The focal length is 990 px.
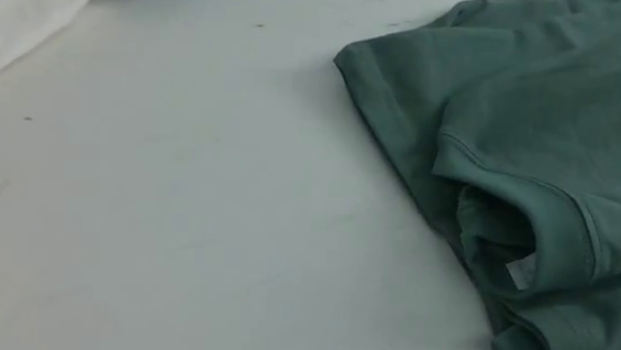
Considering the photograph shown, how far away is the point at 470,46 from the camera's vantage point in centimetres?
54.5

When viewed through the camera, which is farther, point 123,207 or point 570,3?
point 570,3

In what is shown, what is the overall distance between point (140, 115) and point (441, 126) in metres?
0.154

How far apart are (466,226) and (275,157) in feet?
0.357

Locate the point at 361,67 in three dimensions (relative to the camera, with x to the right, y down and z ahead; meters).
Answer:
(0.027, -0.057, 0.523)

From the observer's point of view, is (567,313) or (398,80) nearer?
(567,313)

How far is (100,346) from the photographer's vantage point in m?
0.415

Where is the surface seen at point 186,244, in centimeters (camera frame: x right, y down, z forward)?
(-5.7, 3.2, 45.6)

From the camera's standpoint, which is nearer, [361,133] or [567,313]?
[567,313]

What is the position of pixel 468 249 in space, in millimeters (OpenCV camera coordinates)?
(70, 33, 434)

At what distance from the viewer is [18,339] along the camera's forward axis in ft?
1.365

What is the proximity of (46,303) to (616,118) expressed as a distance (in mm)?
289

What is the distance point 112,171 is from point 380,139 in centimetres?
13.3

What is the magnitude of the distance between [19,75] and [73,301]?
15.4cm

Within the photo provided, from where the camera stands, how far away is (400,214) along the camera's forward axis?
47.7cm

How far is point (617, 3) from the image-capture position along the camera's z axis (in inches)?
23.40

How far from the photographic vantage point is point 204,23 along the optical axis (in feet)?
1.868

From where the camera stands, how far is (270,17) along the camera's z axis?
578 mm

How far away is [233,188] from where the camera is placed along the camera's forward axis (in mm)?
482

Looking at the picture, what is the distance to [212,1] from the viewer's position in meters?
0.584

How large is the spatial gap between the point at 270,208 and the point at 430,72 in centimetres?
11.9
